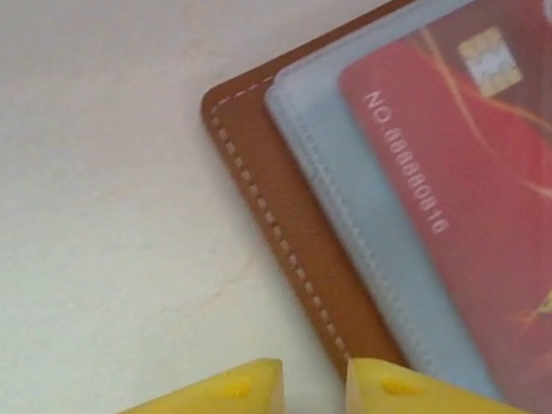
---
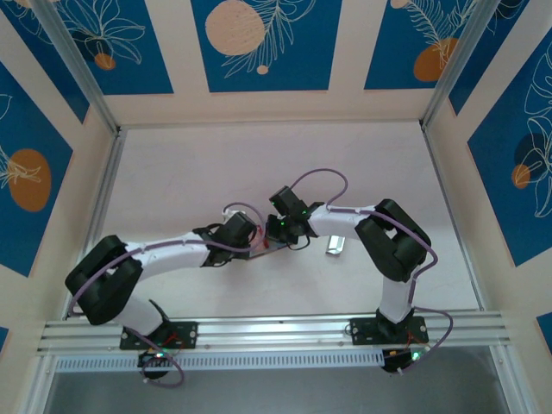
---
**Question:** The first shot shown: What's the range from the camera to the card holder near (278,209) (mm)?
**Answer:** 111mm.

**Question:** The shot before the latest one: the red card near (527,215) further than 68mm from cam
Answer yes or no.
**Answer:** Yes.

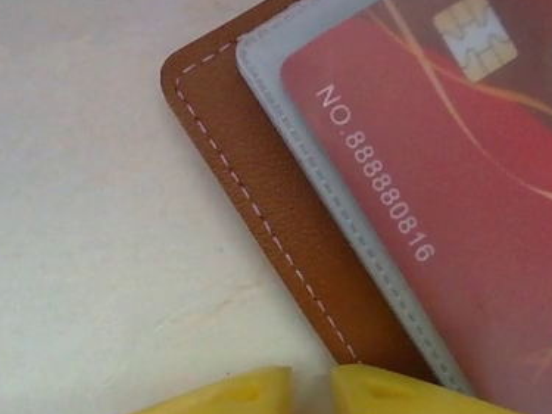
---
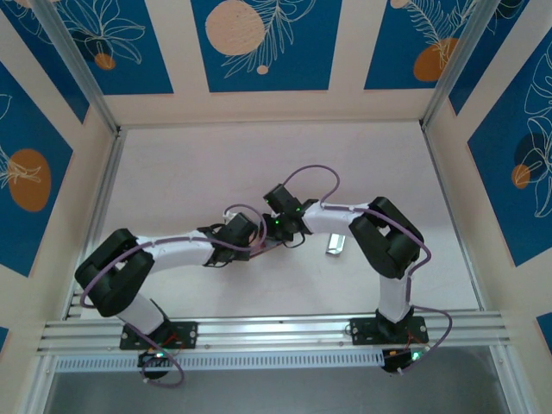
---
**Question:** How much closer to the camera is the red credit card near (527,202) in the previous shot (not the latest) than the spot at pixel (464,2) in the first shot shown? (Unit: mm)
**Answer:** 25mm.

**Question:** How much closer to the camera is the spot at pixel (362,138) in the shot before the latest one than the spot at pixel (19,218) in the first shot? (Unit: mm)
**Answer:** 41mm.

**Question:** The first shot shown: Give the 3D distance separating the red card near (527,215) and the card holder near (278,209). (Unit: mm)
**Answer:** 45mm.

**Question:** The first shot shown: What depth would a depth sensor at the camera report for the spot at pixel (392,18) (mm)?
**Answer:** 102mm.

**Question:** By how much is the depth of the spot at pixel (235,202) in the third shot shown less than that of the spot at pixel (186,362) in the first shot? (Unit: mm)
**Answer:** 31mm.

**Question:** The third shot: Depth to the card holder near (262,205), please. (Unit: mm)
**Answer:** 83mm.

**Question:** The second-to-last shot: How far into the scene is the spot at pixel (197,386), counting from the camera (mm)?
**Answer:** 91mm.

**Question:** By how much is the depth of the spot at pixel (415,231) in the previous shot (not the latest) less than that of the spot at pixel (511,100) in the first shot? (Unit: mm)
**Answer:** 26mm.

